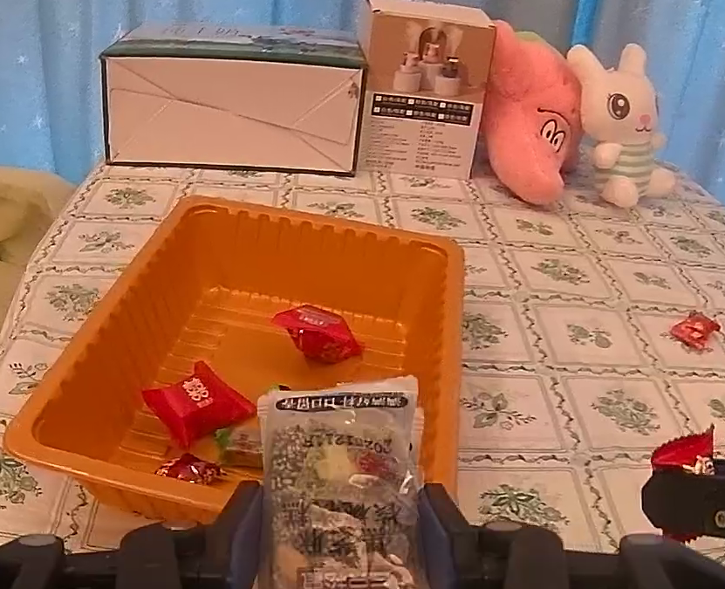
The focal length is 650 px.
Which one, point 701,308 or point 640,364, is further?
point 701,308

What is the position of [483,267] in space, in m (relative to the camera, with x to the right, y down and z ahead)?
(0.106, -0.024, 0.565)

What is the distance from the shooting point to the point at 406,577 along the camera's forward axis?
13.0cm

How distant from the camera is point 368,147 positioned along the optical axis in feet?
2.304

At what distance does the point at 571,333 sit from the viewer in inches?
19.85

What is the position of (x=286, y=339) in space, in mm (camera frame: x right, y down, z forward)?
(-54, 31, 458)

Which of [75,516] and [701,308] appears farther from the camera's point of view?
[701,308]

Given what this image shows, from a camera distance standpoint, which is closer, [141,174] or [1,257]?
[141,174]

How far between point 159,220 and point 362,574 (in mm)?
496

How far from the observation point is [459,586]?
0.095 metres

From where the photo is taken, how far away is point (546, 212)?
68.1cm

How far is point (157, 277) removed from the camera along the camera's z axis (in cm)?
41.4

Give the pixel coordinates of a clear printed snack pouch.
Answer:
(340, 486)

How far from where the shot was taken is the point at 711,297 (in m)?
0.582

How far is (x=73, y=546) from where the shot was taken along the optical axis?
293mm

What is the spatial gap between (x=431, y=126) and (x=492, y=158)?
0.260 feet

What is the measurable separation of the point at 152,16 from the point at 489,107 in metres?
0.581

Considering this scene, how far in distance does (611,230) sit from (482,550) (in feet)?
2.062
